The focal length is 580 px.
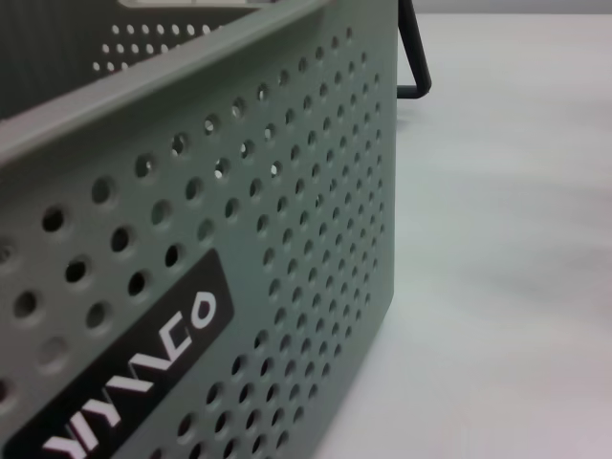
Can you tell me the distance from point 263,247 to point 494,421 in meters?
0.130

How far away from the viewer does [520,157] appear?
39.6 cm

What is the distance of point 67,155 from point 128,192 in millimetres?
16

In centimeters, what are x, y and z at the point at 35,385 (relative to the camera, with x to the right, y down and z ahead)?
(-4.3, 2.5, 9.7)

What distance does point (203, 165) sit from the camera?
0.402 feet

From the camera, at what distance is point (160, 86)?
97 millimetres

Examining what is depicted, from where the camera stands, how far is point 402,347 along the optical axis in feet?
0.853

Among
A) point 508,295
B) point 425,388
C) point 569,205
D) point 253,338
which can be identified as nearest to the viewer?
point 253,338

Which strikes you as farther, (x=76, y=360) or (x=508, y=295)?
(x=508, y=295)

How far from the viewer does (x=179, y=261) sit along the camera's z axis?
0.399 ft

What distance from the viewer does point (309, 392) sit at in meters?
0.191

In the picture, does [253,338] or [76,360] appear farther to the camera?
[253,338]

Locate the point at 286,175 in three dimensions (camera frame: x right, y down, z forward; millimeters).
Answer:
(-3, -15, 153)

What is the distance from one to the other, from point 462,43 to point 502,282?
1.351 ft

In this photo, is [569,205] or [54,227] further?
[569,205]

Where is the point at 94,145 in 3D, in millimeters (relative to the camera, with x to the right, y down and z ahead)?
(-34, -14, 96)

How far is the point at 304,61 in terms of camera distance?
0.153 m

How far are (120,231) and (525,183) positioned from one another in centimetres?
31.4

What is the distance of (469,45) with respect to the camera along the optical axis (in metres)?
0.616

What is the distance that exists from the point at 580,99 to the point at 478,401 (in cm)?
32.7

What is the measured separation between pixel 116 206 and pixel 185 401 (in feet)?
0.168

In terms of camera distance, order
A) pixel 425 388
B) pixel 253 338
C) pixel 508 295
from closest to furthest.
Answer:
pixel 253 338, pixel 425 388, pixel 508 295

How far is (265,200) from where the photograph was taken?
0.146 meters
